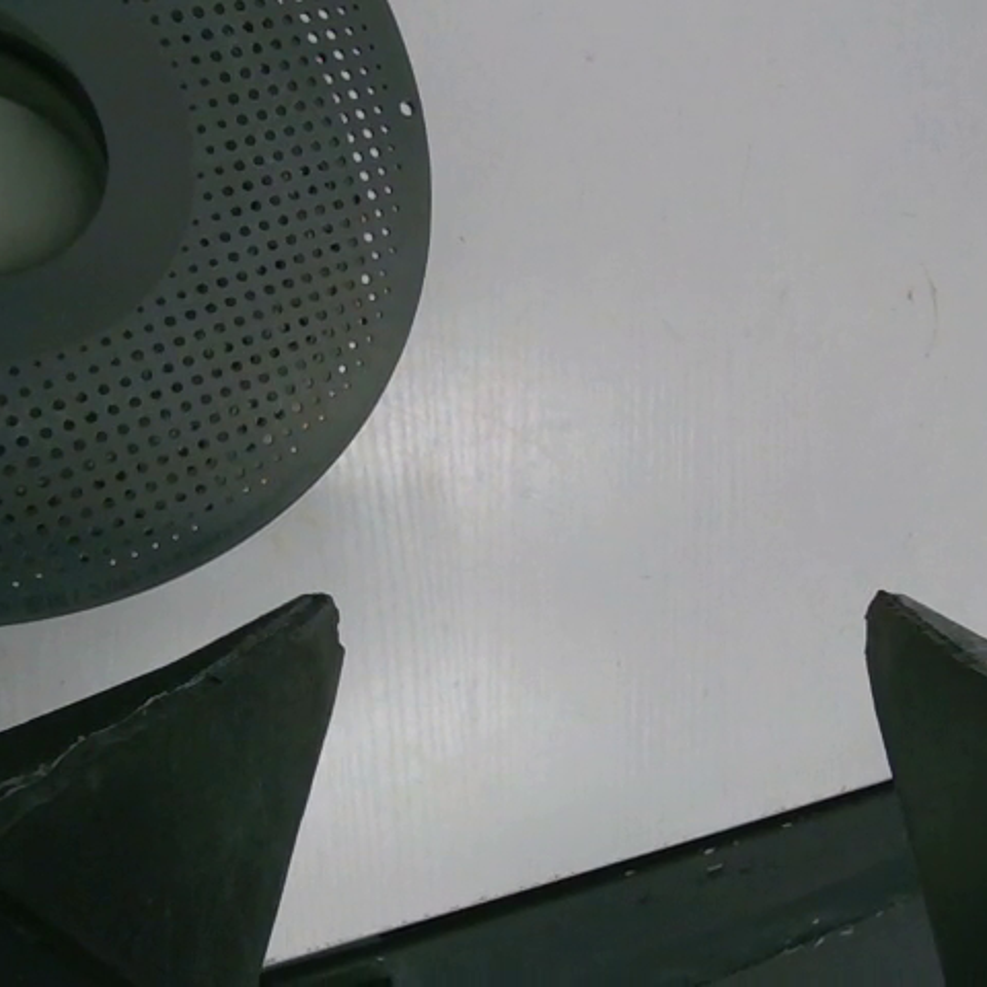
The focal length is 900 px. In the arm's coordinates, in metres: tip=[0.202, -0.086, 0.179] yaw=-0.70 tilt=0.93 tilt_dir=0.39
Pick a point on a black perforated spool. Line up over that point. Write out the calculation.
Black perforated spool: pixel (19, 436)
Spot straight below the gripper: (345, 523)
Error right in the image ≈ -0.085 m
Error up in the image ≈ 0.029 m
Image right, in the arm's axes = (cos(yaw), sin(yaw)) = (cos(-0.70), sin(-0.70)) = (0.765, -0.644)
Image up, in the arm's axes = (-sin(yaw), cos(yaw)) = (0.644, 0.765)
Move = error right * image right + error up * image up = -0.085 * (0.765, -0.644) + 0.029 * (0.644, 0.765) = (-0.046, 0.077) m
New position = tip + move = (0.202, -0.086) + (-0.046, 0.077) = (0.156, -0.009) m
Length of the move = sqrt((-0.046)^2 + 0.077^2) = 0.090 m
Lined up before moving (within 0.02 m)? 0.090 >= 0.02, so no
